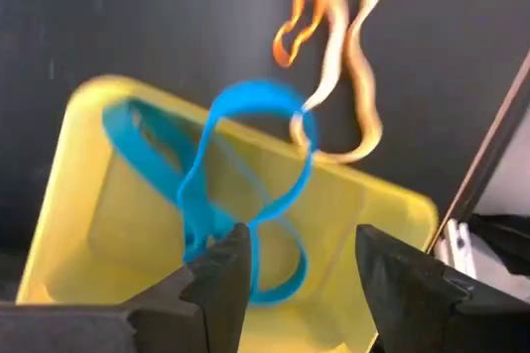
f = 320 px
1. Looking at the gripper, is the yellow-green basket at [94, 214] off to its left or its right?
left
2. Tell me how far into the scene the yellow-green basket at [94, 214] sits, measured from the camera.
20.0 centimeters
